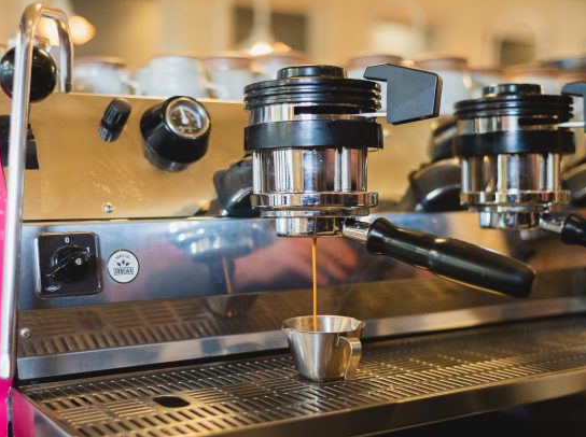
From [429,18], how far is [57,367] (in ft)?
12.9

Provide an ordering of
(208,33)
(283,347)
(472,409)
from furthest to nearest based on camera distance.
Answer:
1. (208,33)
2. (283,347)
3. (472,409)

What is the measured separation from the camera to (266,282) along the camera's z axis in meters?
0.86

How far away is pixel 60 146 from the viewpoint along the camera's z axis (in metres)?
0.79

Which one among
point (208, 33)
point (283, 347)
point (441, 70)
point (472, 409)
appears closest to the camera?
point (472, 409)

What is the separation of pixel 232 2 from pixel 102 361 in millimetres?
3027

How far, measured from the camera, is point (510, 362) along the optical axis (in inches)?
32.0

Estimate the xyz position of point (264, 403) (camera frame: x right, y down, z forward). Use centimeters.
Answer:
(-2, 15, 66)

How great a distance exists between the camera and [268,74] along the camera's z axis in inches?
41.5

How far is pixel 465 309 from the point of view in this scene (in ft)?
3.32

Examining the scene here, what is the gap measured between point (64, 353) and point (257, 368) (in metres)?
0.18

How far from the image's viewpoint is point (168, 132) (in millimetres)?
816

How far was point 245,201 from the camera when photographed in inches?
33.6

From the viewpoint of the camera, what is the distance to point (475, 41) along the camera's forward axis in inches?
177

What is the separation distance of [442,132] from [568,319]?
30 centimetres

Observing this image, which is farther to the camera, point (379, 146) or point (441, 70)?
point (441, 70)

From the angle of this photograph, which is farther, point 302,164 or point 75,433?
point 302,164

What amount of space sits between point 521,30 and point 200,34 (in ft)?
7.02

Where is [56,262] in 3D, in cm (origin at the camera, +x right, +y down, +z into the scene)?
(-22, 4, 74)

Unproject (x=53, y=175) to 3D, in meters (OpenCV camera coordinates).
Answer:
(-0.23, -0.04, 0.78)

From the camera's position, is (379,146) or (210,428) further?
(379,146)

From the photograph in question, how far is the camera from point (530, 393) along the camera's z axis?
0.73 m

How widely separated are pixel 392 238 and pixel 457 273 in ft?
0.23
